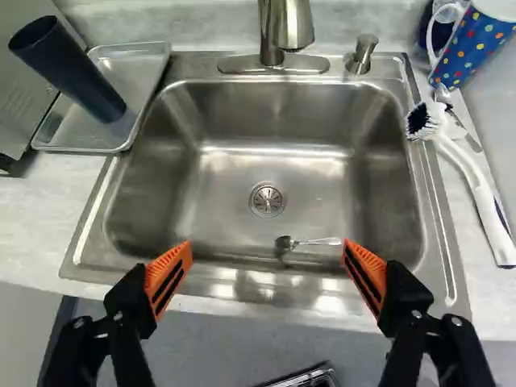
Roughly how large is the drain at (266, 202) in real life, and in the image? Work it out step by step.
True size ≈ 10.7 cm
Opposite edges: (253, 189), (278, 214)
Size in pixels = √((278 − 253)² + (214 − 189)²) = 35 px
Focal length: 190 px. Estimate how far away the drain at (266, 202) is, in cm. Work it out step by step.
Depth = focal length × true size / size in pixels = 190 × 10.7 / 35 = 58.1 cm
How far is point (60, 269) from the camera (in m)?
0.312
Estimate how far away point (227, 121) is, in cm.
55.1
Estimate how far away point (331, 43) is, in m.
0.462
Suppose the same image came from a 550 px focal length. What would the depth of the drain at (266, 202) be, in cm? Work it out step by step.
Depth = focal length × true size / size in pixels = 550 × 10.7 / 35 = 168.1 cm
